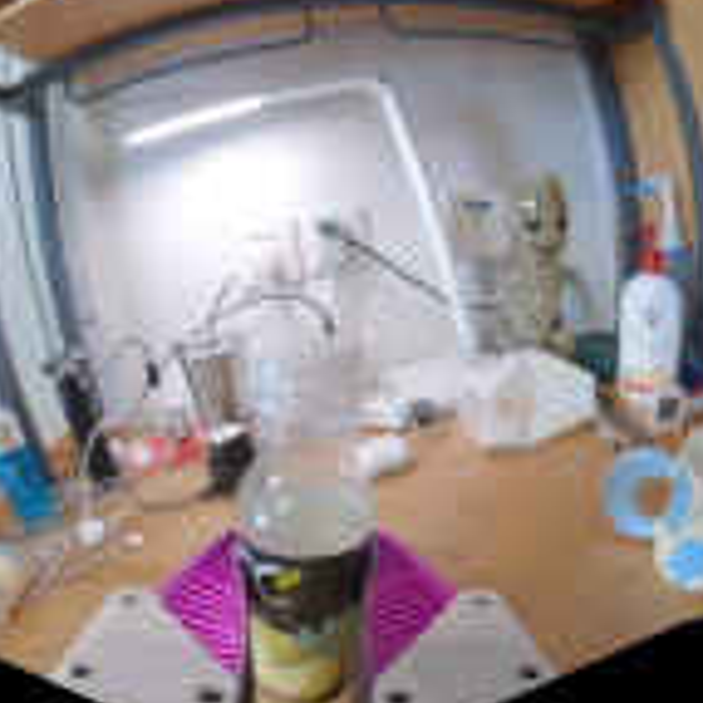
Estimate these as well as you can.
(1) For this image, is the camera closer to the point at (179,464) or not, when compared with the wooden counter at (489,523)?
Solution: No.
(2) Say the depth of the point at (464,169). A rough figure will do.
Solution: 55 centimetres.
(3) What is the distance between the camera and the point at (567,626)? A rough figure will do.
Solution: 19 centimetres.
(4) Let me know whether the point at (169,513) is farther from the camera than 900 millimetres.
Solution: No.
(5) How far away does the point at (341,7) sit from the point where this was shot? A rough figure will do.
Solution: 37 centimetres.
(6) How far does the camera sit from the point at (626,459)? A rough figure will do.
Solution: 24 centimetres.
